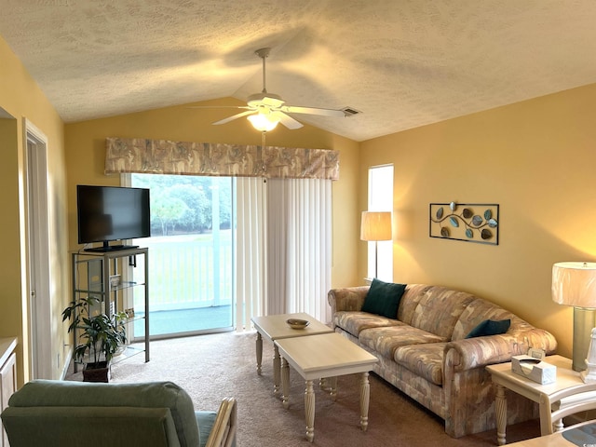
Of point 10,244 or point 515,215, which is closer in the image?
point 10,244

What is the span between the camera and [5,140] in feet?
7.63

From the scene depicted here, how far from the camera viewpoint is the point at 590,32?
7.80 feet

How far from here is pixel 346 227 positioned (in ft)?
19.2

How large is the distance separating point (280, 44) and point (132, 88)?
1389mm

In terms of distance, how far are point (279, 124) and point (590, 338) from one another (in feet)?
13.3

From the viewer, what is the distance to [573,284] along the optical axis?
8.69 ft

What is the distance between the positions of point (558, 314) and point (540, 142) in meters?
1.32

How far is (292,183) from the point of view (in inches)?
213

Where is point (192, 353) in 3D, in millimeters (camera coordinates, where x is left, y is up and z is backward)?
(1156, -1420, -4609)

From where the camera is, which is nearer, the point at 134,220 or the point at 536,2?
the point at 536,2

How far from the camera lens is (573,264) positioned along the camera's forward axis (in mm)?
2852

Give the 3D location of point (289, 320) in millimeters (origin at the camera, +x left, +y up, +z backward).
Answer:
(80, -881, -3814)

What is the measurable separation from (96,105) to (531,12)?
3596 millimetres

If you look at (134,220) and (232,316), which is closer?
(134,220)

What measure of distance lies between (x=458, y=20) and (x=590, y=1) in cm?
65

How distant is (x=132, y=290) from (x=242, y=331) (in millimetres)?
1445

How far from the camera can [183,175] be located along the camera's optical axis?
4.89 metres

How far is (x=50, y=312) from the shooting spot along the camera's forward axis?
10.8ft

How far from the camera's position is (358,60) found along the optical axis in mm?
3398

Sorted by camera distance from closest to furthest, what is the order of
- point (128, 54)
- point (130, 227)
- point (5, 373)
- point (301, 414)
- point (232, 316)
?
point (5, 373) < point (128, 54) < point (301, 414) < point (130, 227) < point (232, 316)

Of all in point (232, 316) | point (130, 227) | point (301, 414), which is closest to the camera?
point (301, 414)

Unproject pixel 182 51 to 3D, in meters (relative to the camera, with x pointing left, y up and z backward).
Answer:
(0.82, 1.22, -2.99)
